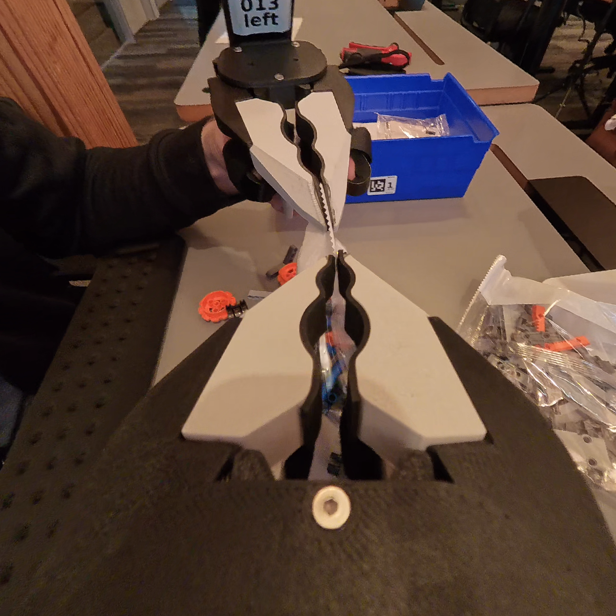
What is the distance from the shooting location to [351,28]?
2.944 feet

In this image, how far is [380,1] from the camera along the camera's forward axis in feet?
3.761

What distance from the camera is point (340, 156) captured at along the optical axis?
17.2 cm

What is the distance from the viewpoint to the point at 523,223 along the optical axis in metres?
0.415

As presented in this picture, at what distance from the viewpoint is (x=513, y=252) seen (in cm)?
38.7

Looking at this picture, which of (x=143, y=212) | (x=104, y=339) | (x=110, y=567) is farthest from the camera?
(x=143, y=212)

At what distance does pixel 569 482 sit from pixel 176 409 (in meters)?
0.077

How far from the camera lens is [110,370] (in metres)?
0.319

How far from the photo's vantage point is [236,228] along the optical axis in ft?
1.483

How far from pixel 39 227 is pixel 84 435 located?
22.8 cm

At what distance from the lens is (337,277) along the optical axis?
12.9cm

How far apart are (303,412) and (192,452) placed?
22mm

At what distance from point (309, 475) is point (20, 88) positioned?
68.4 cm

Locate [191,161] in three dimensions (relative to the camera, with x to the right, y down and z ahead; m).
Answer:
(-0.115, -0.150, 0.325)

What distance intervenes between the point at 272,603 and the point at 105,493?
35 millimetres

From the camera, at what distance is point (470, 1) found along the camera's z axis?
1.995 meters

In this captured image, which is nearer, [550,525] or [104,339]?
[550,525]

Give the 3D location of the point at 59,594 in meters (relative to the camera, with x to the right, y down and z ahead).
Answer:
(-0.033, 0.038, 0.049)

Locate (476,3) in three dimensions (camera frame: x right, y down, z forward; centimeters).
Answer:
(115.5, -208.5, 194.5)

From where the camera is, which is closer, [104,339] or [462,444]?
[462,444]

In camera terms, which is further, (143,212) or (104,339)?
(143,212)

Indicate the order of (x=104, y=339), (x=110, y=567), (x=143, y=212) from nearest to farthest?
(x=110, y=567) → (x=104, y=339) → (x=143, y=212)

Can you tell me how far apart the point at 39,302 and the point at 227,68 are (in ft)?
0.939
